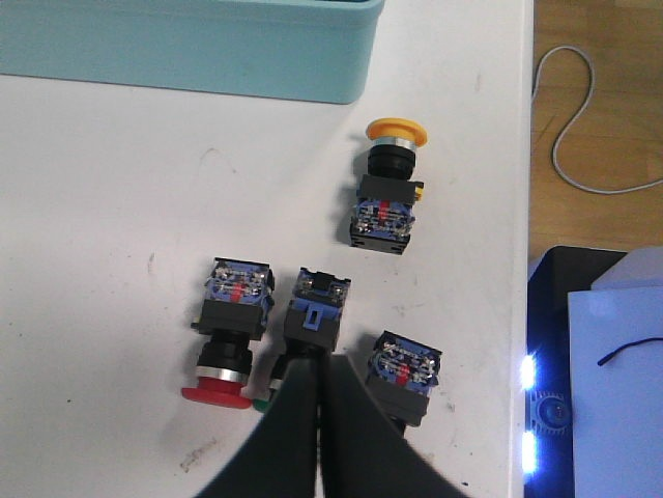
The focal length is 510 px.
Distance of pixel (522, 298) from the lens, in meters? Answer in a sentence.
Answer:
Pixel (522, 298) is at a depth of 0.309 meters.
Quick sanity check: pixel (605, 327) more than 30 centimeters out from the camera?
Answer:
yes
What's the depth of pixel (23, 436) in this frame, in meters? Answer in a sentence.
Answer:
The camera sees pixel (23, 436) at a depth of 0.296 meters.
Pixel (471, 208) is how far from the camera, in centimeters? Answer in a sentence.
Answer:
The camera is separated from pixel (471, 208) by 32.6 centimeters.
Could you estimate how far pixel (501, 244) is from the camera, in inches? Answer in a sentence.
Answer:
Along the camera's viewing axis, pixel (501, 244) is 12.5 inches out.
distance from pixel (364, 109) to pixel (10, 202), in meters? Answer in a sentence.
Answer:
Between pixel (364, 109) and pixel (10, 202), the distance is 0.243 meters.
